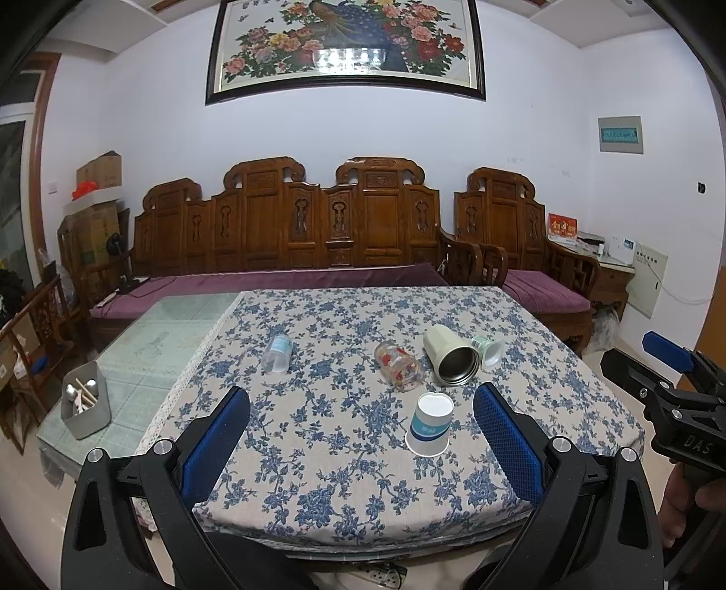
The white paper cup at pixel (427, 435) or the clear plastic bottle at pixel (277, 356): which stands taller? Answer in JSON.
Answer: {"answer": "white paper cup"}
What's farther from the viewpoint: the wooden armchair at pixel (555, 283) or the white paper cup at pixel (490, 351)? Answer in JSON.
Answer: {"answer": "wooden armchair"}
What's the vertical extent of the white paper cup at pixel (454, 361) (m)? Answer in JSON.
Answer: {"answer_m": 0.090}
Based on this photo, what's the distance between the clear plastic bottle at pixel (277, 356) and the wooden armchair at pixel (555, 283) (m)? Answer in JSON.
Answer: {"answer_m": 1.558}
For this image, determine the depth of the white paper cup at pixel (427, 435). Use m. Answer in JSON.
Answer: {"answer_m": 0.360}
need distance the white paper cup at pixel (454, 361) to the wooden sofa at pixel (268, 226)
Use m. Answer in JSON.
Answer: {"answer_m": 1.383}
